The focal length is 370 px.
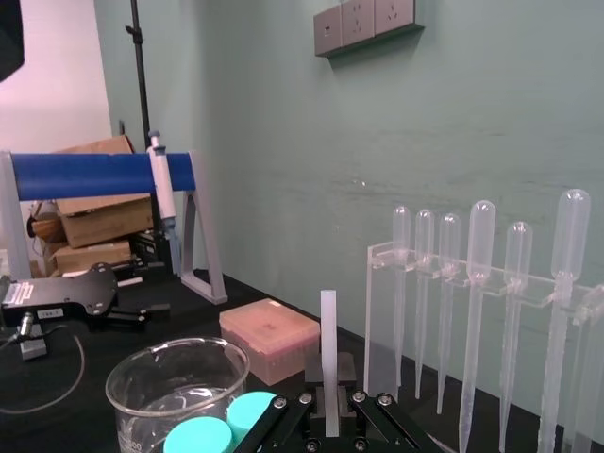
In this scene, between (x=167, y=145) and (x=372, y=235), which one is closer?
(x=372, y=235)

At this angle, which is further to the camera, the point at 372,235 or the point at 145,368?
the point at 372,235

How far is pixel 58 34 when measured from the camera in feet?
6.720

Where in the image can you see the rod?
(327, 348)

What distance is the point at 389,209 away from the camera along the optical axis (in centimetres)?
79.1

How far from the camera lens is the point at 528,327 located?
61.3 centimetres

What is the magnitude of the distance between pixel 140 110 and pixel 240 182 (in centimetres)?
100.6

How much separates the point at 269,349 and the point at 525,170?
476mm

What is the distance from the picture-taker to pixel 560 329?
0.216 meters

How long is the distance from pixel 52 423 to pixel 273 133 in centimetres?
83.9

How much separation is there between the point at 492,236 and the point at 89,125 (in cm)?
252.1

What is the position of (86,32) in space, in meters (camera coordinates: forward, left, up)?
(2.115, 1.260, 1.151)

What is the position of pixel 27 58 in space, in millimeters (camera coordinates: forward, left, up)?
(1999, 1506, 942)

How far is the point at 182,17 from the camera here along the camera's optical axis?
1335 millimetres

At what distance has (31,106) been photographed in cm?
204.3

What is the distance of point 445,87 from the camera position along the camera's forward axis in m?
0.653

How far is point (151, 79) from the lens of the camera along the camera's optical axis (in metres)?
1.650
